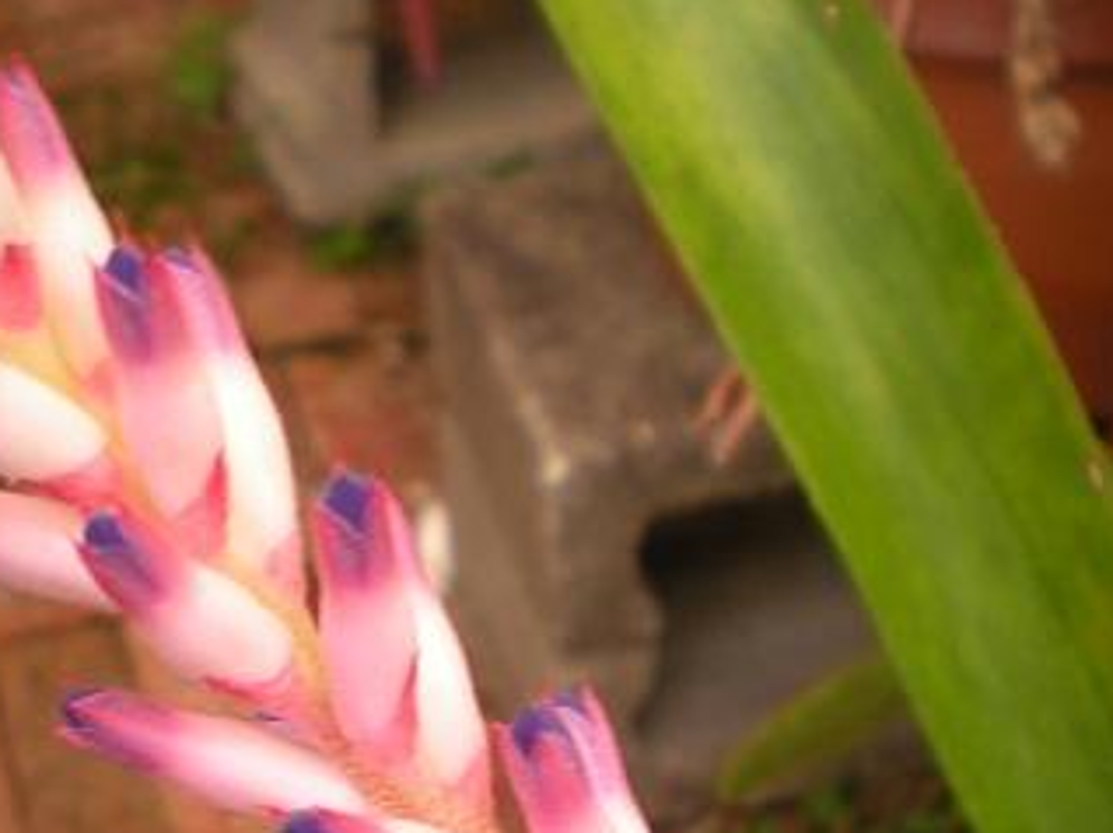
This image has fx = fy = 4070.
the camera and the gray stone block near (x=614, y=481) less than 2.3 m apart? Format: JSON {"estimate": true}
Tell me if the surface at (x=715, y=684) is nearer to the camera than 4 m. Format: JSON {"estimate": true}
Could you estimate how far the surface at (x=26, y=754) is from the camera? In m, please. Format: JSON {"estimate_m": 1.95}
What is the distance between the camera and the surface at (x=309, y=190)? In m, please. Format: JSON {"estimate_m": 2.28}
Please estimate how far the surface at (x=309, y=190) lies from the gray stone block near (x=614, y=481). In m, please. Format: JSON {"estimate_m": 0.58}
If I drew a straight line from the surface at (x=715, y=684) to the surface at (x=236, y=173), how long would it be? In m, please. Format: JSON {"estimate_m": 0.62}
How far into the scene is the surface at (x=236, y=173), counting from the camera? In m, please. Format: JSON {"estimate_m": 2.35}
